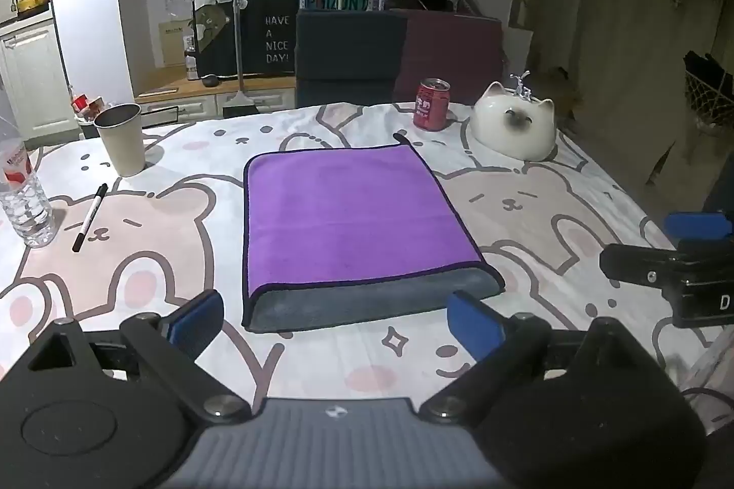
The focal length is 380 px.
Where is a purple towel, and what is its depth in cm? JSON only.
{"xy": [351, 222], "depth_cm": 49.8}
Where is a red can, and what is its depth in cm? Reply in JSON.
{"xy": [433, 92], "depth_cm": 66.0}
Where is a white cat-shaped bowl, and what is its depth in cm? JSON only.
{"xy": [509, 124], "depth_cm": 62.5}
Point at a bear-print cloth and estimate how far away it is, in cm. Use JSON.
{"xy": [165, 236], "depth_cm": 46.4}
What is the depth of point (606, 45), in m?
2.15
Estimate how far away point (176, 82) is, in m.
2.16
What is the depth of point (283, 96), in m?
2.15
